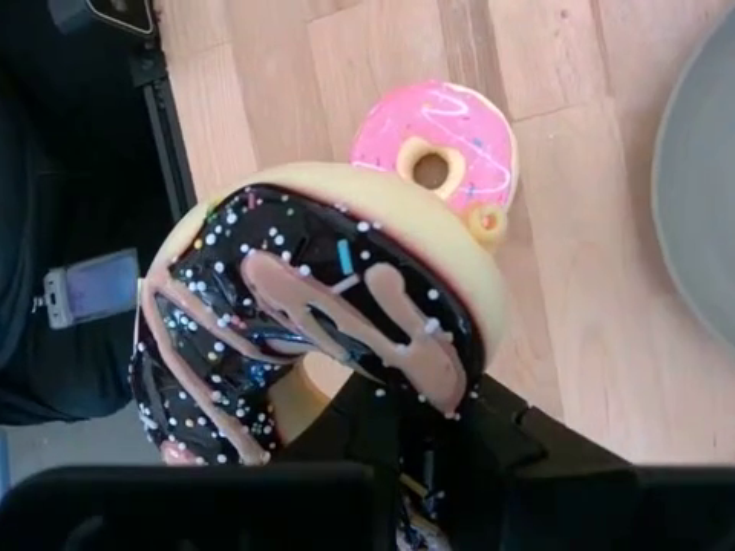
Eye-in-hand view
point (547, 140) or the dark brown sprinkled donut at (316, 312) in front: the dark brown sprinkled donut at (316, 312)
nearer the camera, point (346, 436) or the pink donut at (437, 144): point (346, 436)
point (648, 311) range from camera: 24.4 cm
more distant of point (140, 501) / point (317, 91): point (317, 91)
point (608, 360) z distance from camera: 25.2 cm
